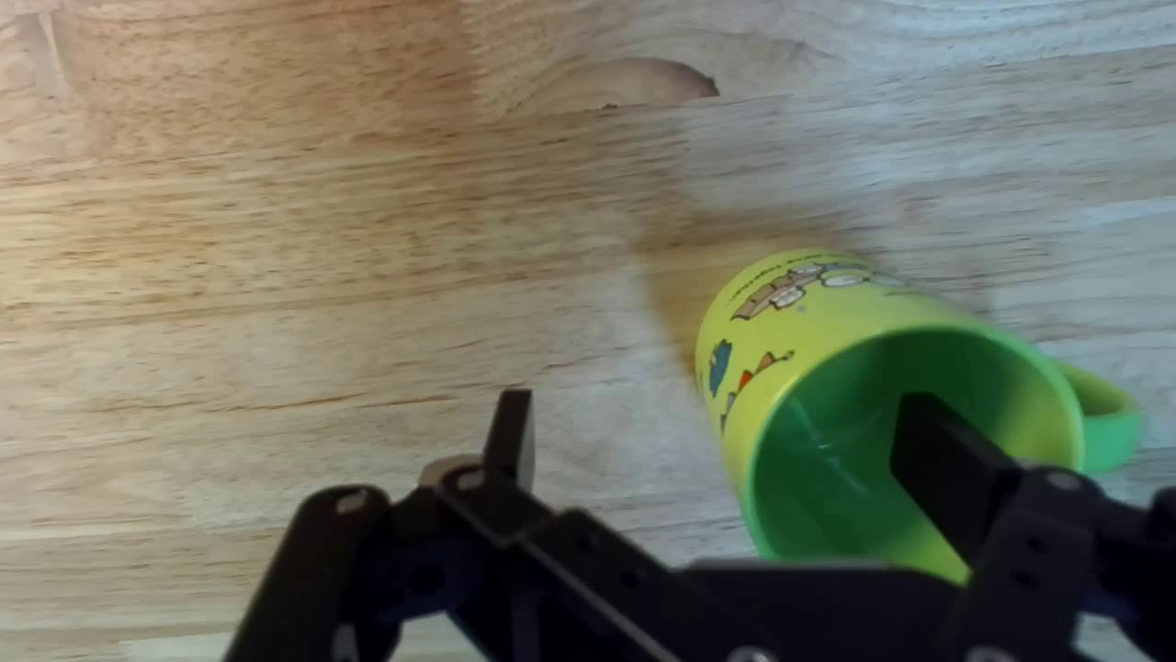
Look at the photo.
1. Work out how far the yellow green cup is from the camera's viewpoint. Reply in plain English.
Depth: 16.4 centimeters.
